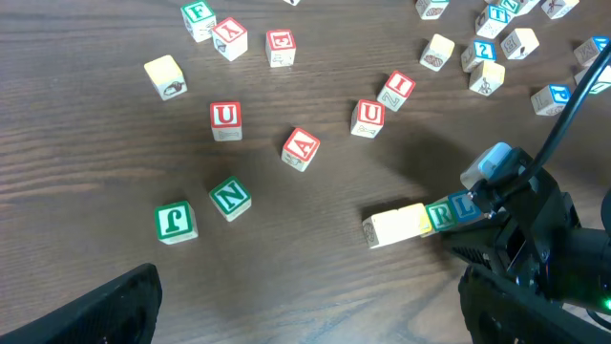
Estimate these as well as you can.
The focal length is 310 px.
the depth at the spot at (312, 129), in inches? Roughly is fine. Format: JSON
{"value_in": 14}

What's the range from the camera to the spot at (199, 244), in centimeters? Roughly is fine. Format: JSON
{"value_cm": 30}

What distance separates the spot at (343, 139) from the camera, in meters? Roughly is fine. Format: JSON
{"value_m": 0.36}

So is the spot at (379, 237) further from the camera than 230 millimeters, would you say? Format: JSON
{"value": true}

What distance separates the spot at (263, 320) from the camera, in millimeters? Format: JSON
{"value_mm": 282}

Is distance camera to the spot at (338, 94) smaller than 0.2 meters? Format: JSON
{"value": false}

